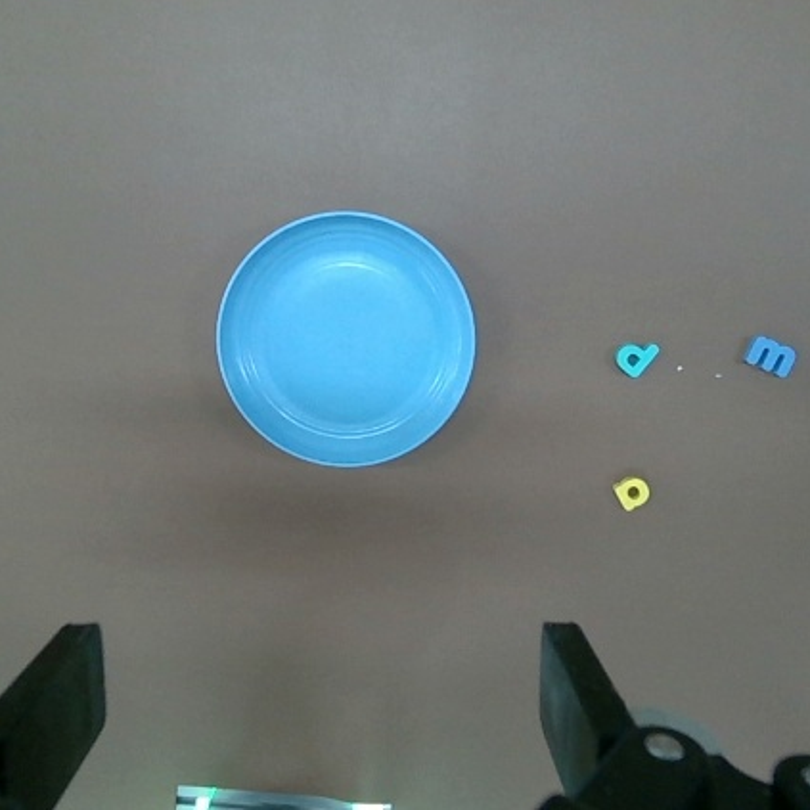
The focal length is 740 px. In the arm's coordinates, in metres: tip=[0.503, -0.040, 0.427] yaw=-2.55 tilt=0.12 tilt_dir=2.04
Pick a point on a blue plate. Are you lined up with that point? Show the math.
Blue plate: at (347, 332)
Going straight down, the gripper lands at: (366, 324)
Gap right in the image: about -0.015 m
Gap up in the image: about -0.006 m
Image right, in the arm's axes = (cos(yaw), sin(yaw)) = (cos(-2.55), sin(-2.55)) = (-0.830, -0.558)
Image up, in the arm's axes = (-sin(yaw), cos(yaw)) = (0.558, -0.830)
Move = gap right * image right + gap up * image up = -0.015 * (-0.830, -0.558) + (-0.006) * (0.558, -0.830) = (0.009, 0.013) m
New position = tip + move = (0.503, -0.040) + (0.009, 0.013) = (0.512, -0.027) m
Distance to move = sqrt(0.009^2 + 0.013^2) = 0.016 m
Lined up (within 0.02 m)? 0.016 < 0.02, so yes
